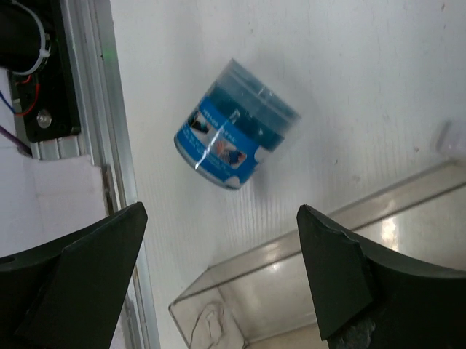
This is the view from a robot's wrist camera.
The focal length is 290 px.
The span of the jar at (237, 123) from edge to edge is 0.070 metres.
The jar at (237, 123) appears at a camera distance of 0.176 metres.
